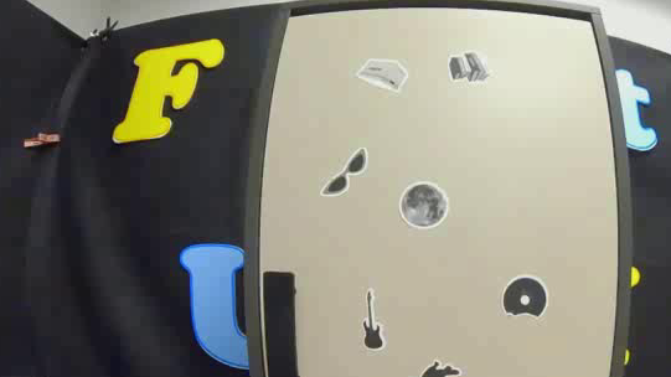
Give the depth of the tall beige cabinet at (x=433, y=284) relative to the camera. Report lengths in inches. Leave out the unit. -> 13.7
Measure how far the tall beige cabinet at (x=433, y=284) and the surface at (x=226, y=215) are from each other. Report lengths in inches. Leave out the unit. -> 23.6
depth of the dark vertical handle at (x=280, y=336)
Report lengths in inches. Leave out the unit. -> 13.6
